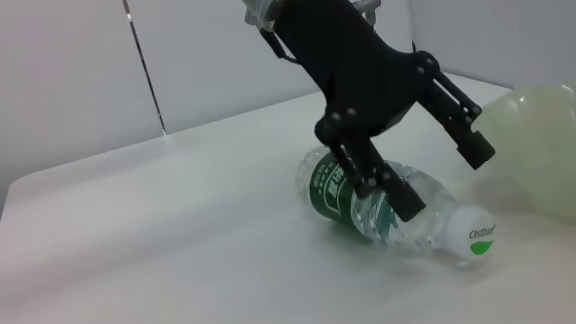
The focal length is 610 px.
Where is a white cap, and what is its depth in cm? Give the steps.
Pixel: (469, 229)
Edges: (458, 255), (481, 209)
Span in pixels = √((481 - 458)² + (255 - 209)²) = 51 px
True span ≈ 3.3 cm
Distance = focal length × true span / span in pixels = 610 × 3.3 / 51 = 39.5 cm
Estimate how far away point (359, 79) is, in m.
0.35
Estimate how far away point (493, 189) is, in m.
0.52
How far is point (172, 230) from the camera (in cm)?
55.1
